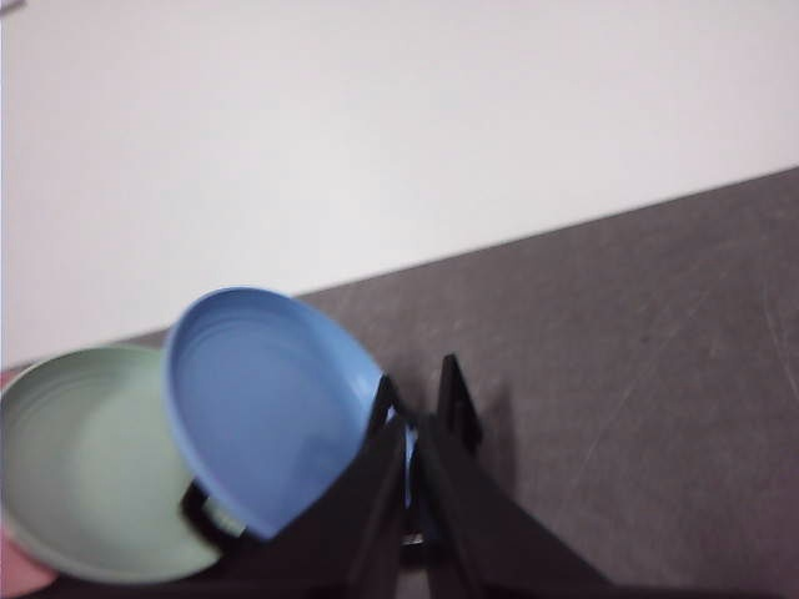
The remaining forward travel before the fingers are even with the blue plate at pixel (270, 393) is 9.3 inches.
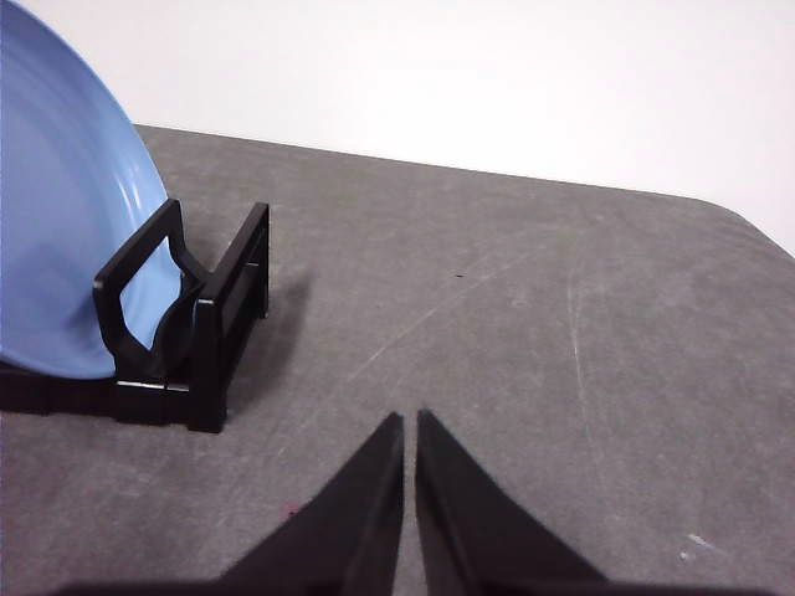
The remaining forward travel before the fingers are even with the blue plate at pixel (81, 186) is 9.1 inches.
